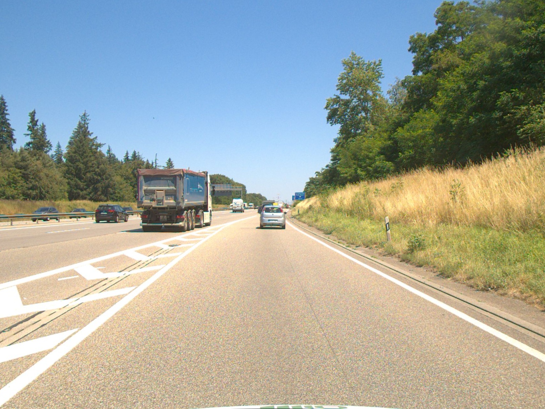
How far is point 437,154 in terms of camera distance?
34378 millimetres

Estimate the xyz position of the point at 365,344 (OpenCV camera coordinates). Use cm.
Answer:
(102, 146, 603)

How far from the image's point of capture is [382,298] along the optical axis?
351 inches

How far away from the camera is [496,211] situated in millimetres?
14678

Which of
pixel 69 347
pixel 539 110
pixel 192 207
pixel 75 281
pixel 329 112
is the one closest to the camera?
pixel 69 347

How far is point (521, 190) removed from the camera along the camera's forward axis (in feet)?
45.6

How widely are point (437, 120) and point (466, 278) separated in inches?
987

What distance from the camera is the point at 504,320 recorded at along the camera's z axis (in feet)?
23.7

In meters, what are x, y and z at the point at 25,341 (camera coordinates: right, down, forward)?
(-2.68, 1.41, 5.98)

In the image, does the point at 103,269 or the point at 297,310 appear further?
the point at 103,269

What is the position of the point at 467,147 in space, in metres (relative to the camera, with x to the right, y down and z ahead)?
(10.76, -3.02, 30.28)

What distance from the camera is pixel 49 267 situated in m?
12.7

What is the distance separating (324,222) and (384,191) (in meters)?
6.48

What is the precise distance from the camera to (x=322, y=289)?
9.66m

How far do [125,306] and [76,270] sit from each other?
4.58m

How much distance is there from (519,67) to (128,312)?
24.5 metres

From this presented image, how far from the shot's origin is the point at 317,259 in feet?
48.7

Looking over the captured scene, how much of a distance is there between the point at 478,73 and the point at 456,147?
5.61m

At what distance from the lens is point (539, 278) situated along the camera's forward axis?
8.43 metres

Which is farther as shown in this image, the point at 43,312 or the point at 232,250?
the point at 232,250

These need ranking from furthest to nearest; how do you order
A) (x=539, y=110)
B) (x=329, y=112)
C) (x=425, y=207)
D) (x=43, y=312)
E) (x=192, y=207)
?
(x=329, y=112), (x=192, y=207), (x=539, y=110), (x=425, y=207), (x=43, y=312)

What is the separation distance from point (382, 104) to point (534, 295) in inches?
2311

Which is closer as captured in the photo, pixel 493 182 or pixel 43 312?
pixel 43 312
